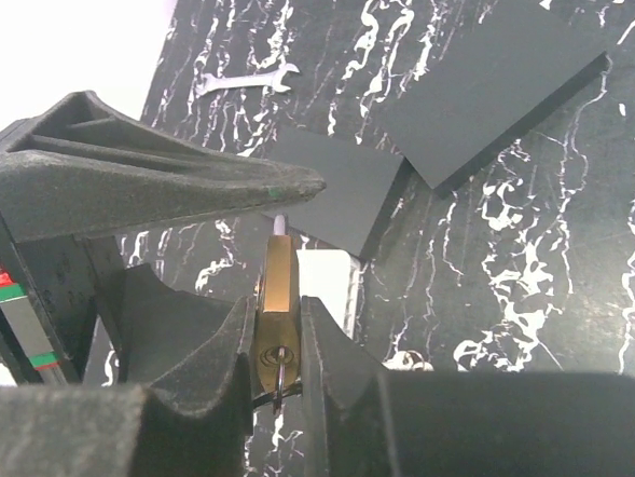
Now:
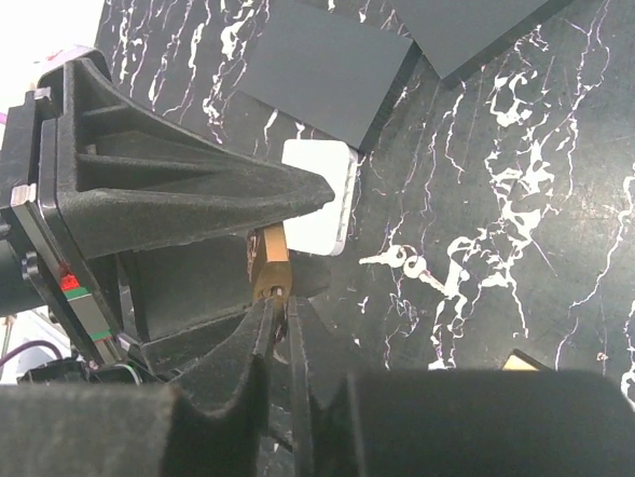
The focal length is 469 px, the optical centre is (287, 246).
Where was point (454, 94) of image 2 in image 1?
[447, 202]
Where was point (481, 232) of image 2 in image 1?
[486, 335]
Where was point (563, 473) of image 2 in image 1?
on the gripper
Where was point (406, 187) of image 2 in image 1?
[408, 292]
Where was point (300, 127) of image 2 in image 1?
[305, 239]
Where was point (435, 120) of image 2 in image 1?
[430, 227]
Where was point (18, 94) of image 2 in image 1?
hidden
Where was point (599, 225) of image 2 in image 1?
[606, 323]
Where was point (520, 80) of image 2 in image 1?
[507, 187]
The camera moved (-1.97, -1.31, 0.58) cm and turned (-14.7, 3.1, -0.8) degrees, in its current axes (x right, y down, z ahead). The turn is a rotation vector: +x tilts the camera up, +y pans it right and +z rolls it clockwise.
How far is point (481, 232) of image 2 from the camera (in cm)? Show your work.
Same point in image 1: (486, 335)
Lens distortion: small
With the camera's turn undone = (486, 335) rotated by (14.7, -3.1, 0.8) degrees = (453, 215)
Parallax in x = 453 - 481 = -28 px
Pixels from centre = 453 - 287 = 166 px
Depth = (focal length * move right - pixels from centre * move ahead) / parallax = (469 * (-1.97) - 166 * 0.58) / (-28) = (-923.93 - 96.28) / (-28) = -1020.21 / (-28) = 36.4 cm
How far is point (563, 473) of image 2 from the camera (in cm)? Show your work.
Same point in image 1: it moves with the camera, so can't triangulate
Depth ≈ 3.0 cm
